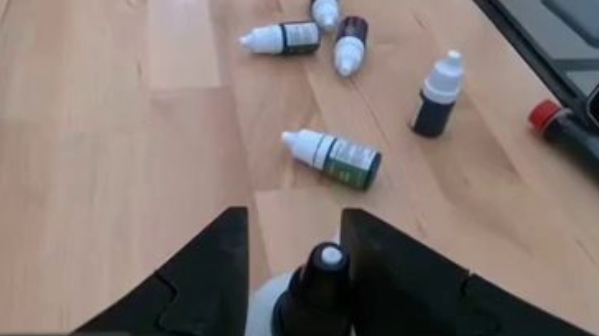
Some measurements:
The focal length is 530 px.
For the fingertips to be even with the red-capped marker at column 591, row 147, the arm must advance 158 millimeters.
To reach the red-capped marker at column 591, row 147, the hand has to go right.
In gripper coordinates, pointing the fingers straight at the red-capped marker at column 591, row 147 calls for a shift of 165 millimeters to the right and 39 millimeters down.
